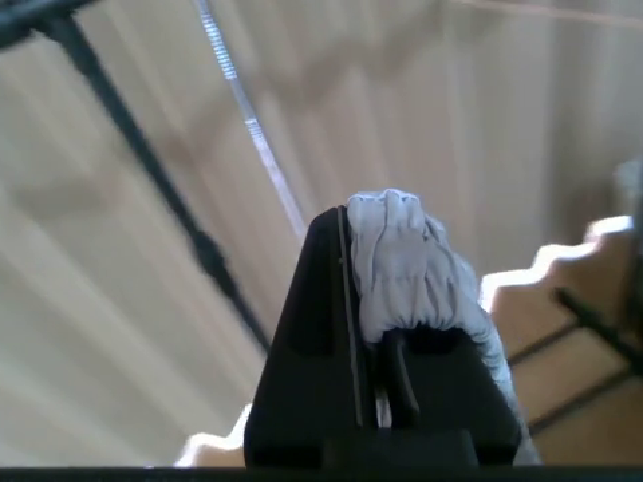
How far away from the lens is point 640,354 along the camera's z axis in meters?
1.05

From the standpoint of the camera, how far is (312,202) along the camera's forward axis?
2.840 ft

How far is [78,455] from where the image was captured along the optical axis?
3.336 ft

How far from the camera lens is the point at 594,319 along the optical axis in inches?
45.33

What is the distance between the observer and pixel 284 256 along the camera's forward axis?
3.014ft
